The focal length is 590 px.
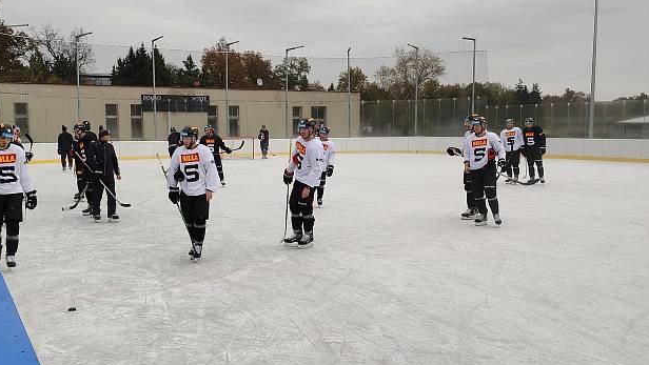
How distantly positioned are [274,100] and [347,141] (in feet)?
22.2

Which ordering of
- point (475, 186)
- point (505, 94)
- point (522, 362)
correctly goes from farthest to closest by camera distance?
1. point (505, 94)
2. point (475, 186)
3. point (522, 362)

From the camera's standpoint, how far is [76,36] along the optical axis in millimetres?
28859

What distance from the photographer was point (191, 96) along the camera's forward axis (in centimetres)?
3203

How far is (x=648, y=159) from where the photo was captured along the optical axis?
884 inches

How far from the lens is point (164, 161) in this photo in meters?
23.8

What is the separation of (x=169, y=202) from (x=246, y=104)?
22046 millimetres

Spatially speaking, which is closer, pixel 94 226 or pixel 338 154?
pixel 94 226

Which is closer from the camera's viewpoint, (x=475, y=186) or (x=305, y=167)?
(x=305, y=167)

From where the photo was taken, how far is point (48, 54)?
40.2 metres

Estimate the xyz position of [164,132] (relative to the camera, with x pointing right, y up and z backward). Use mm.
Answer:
(-7952, 2521, -28848)

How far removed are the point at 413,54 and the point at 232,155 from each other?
66.5ft

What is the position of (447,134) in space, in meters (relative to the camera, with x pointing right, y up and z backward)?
(6.42, 2.54, -31.35)

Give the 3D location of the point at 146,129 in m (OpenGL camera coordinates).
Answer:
(-8.64, 2.57, -28.13)

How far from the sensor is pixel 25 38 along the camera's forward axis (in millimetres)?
38345

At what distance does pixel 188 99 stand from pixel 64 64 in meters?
11.7

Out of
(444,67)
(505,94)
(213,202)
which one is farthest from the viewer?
(505,94)

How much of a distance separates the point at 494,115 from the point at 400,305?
88.9ft

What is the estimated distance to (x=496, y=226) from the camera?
30.0 feet

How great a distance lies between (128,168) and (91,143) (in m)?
10.7

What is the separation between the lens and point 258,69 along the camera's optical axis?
4598cm

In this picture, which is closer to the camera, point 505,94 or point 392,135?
point 392,135

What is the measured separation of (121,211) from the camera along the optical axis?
10.5 meters
